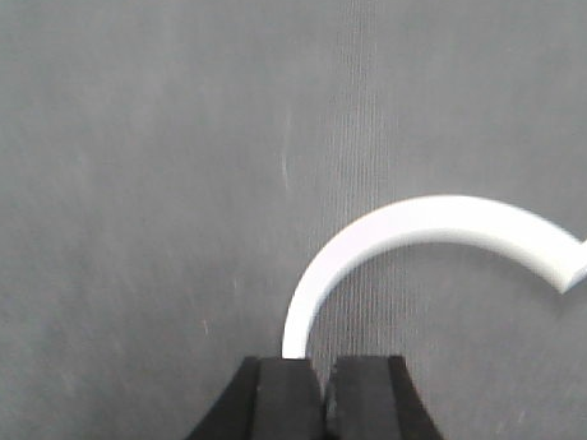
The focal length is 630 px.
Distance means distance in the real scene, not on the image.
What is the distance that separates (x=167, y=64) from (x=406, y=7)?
0.542 ft

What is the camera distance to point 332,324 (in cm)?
32.3

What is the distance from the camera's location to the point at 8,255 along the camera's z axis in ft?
1.159

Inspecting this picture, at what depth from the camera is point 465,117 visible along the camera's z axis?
0.379m

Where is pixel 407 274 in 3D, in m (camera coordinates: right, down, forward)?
(0.061, 0.029, 0.334)

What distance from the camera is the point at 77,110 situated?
0.402 m

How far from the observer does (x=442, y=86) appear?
15.45 inches

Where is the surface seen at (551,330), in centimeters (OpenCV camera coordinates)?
(12.9, 5.5, 31.2)

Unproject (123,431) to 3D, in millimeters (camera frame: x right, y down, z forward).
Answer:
(-80, 100, 302)

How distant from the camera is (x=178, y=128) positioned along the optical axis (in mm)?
389

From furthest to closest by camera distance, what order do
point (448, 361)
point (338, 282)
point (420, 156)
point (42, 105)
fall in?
point (42, 105)
point (420, 156)
point (338, 282)
point (448, 361)

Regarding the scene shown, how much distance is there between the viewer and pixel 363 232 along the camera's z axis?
33.3cm

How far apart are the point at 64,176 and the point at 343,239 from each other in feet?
0.563

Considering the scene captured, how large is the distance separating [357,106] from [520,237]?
0.415ft

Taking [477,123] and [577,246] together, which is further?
[477,123]

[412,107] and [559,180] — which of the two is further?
[412,107]

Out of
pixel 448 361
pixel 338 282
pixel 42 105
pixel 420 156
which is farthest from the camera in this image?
pixel 42 105

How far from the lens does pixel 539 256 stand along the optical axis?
330 mm

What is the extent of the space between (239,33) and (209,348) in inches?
8.56

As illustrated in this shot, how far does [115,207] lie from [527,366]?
237mm

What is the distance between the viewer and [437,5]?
1.404ft

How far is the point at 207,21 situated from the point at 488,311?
0.267 metres
